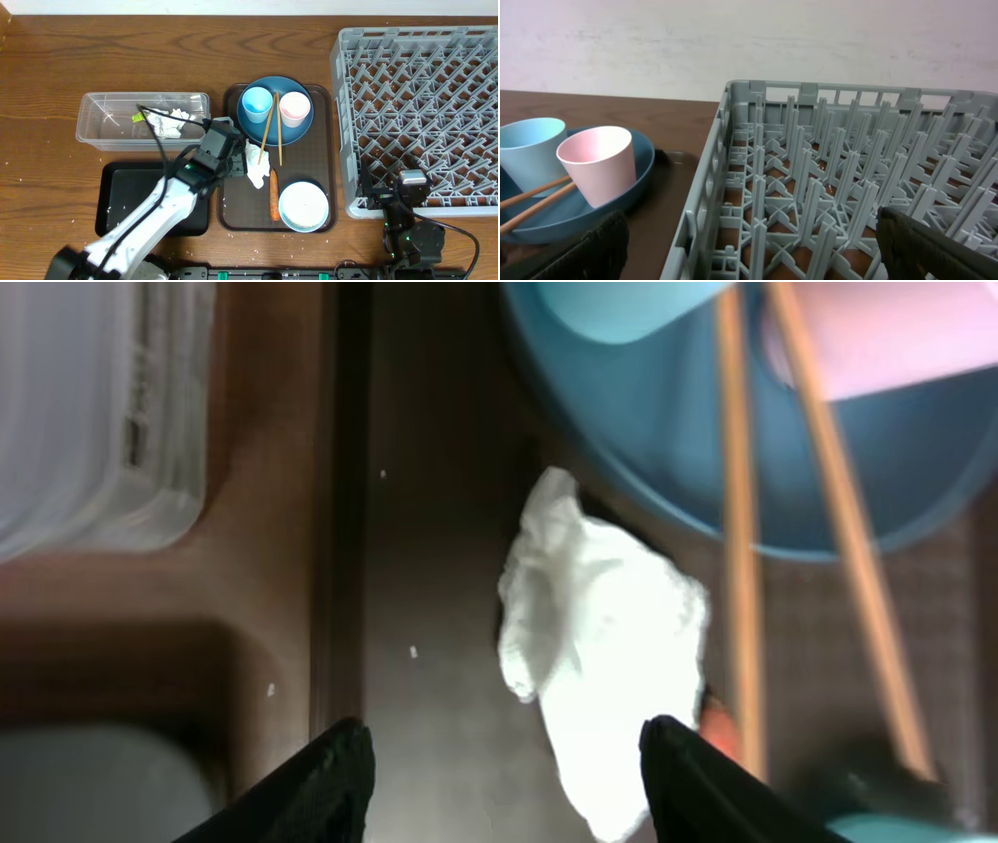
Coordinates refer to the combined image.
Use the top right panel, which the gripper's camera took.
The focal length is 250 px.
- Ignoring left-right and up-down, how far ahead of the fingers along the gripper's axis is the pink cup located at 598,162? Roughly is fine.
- ~0.15 metres.
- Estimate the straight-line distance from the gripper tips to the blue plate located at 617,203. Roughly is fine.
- ~0.24 metres.
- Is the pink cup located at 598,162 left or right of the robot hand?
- Left.
